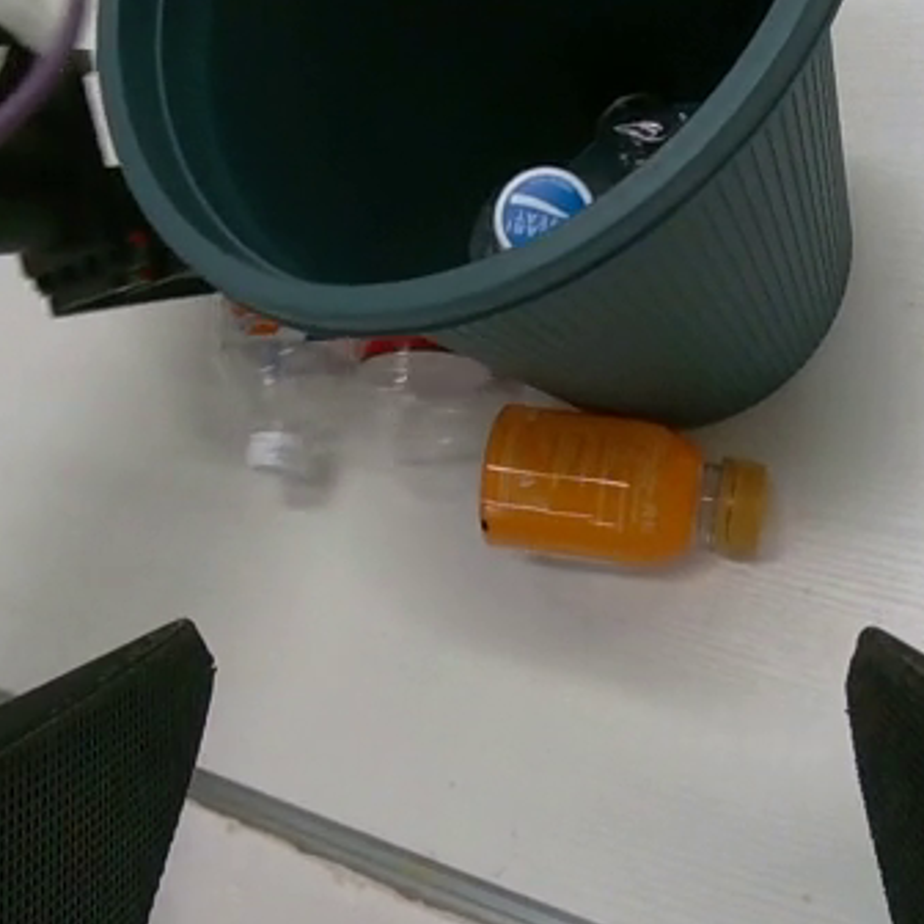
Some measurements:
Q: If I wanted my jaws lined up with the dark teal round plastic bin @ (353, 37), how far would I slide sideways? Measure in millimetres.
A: left: 77 millimetres
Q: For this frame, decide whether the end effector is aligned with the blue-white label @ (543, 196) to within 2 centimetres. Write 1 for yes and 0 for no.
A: 0
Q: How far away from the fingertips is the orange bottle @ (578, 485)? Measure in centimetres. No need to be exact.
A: 29 centimetres
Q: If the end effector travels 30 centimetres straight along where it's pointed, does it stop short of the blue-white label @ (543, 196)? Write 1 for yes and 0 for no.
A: 0
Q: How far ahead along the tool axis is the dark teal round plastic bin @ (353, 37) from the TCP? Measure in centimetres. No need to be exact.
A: 32 centimetres
